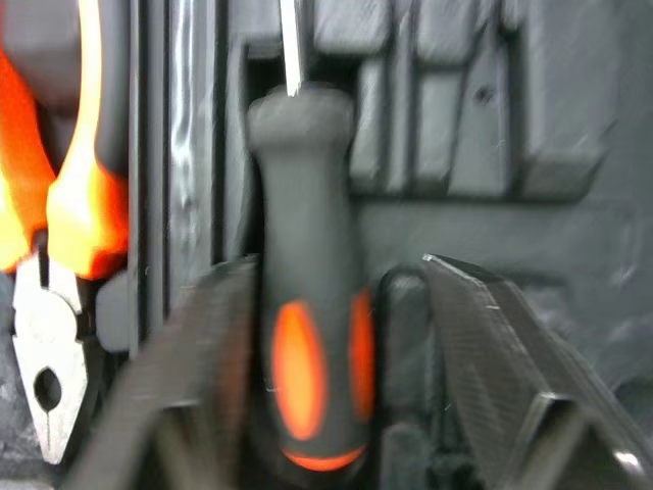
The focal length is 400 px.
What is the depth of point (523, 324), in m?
0.063
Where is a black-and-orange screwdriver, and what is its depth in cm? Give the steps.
Position in the image: (306, 337)
Opposite edges: (266, 238), (354, 232)
Apparent size = √((354 - 266)² + (238 - 232)²) = 88 px
Real size ≈ 1.9 cm
Distance from the camera = focal length × real size / apparent size = 400 × 1.9 / 88 = 8.6 cm
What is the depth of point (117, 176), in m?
0.104
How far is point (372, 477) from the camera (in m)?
0.090
